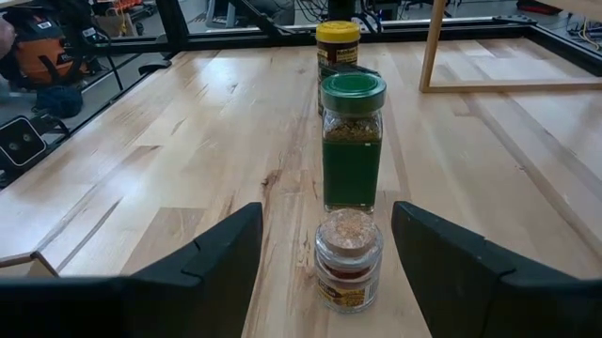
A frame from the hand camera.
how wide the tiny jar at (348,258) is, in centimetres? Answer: 4 centimetres
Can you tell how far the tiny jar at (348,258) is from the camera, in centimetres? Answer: 17 centimetres
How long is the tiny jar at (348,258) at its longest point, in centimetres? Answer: 7 centimetres
